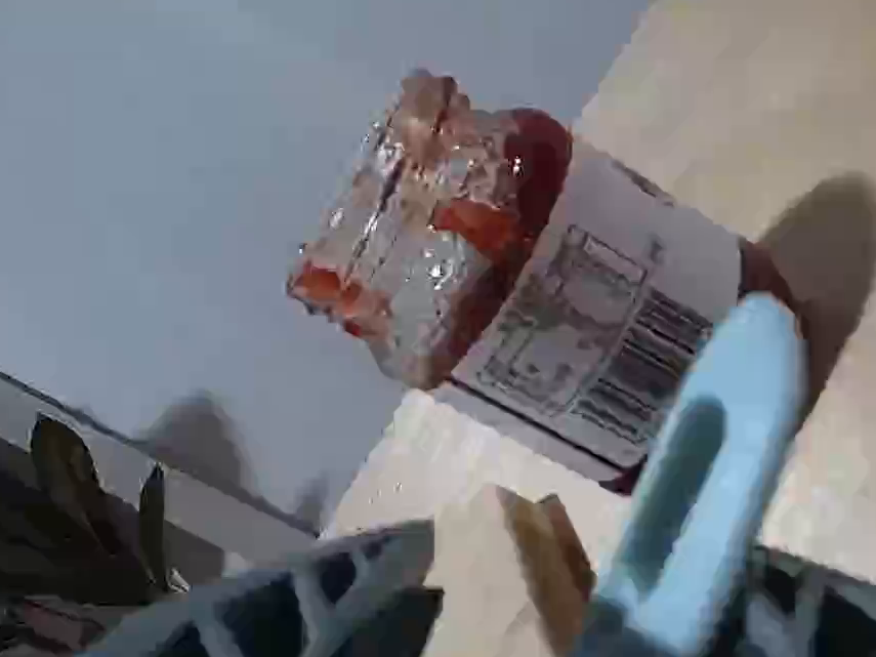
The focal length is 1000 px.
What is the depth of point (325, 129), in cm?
170.8
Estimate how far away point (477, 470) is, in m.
0.328
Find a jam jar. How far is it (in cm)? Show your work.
Location: (506, 268)
Opposite edges: (461, 409), (616, 161)
Apparent size = sqrt((616 - 461)**2 + (409 - 161)**2) = 292 px
True size ~ 5.2 cm
Depth = focal length * true size / apparent size = 1000 * 5.2 / 292 = 17.8 cm
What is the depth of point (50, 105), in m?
1.633
